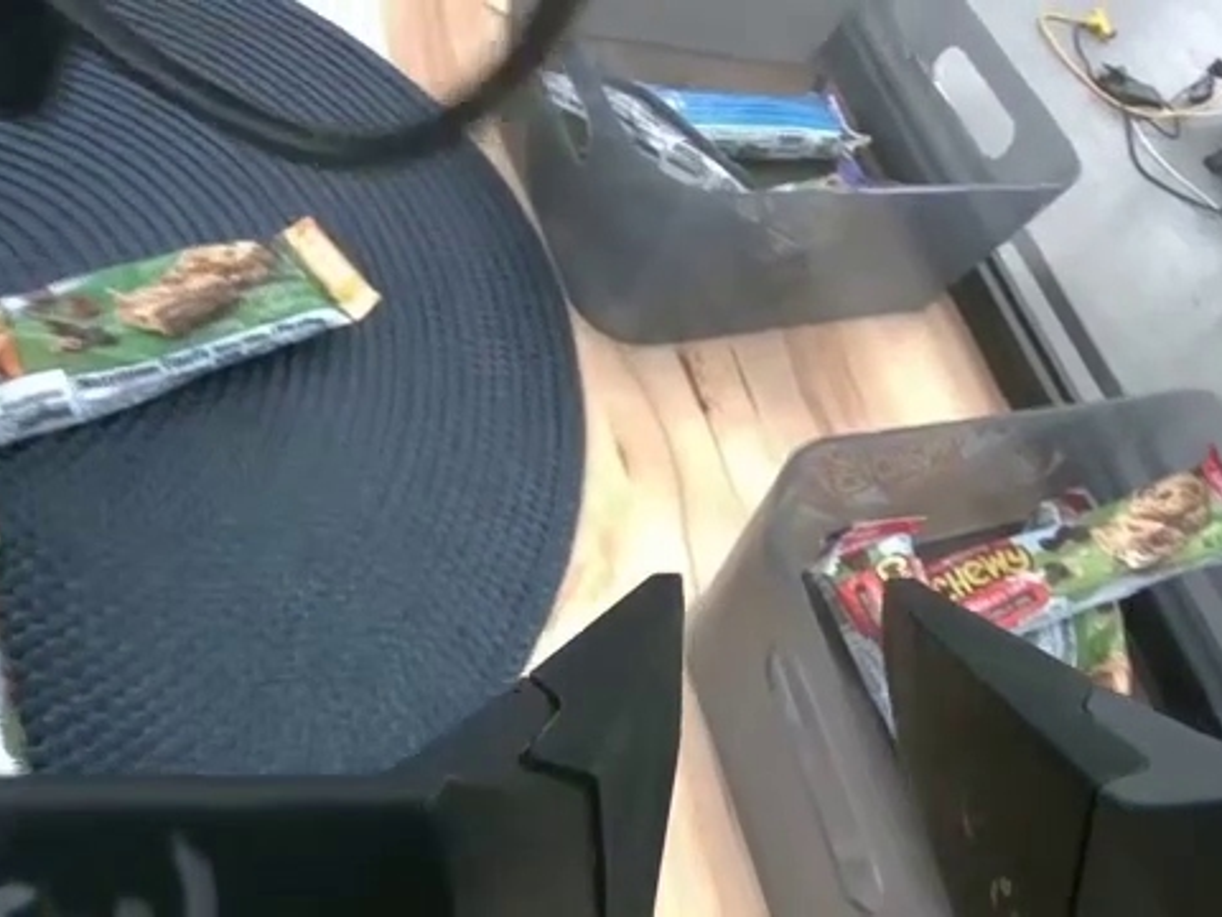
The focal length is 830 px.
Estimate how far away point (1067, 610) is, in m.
0.259
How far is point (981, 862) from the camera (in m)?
0.077
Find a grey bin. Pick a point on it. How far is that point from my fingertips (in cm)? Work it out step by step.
Where the fingertips would meet: pixel (785, 608), depth ≈ 10.9 cm
Grey bin: pixel (691, 263), depth ≈ 26.2 cm
Forward = object depth − fingertip depth = 26.2 − 10.9 = 15.3 cm
Right of the fingertips ≈ -1.5 cm
Down from the fingertips ≈ -8.3 cm
Straight-line distance = √(forward² + right² + down²) = √(15.3² + (-1.5)² + (-8.3)²) = 17.5 cm
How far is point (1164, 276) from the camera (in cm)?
217.9
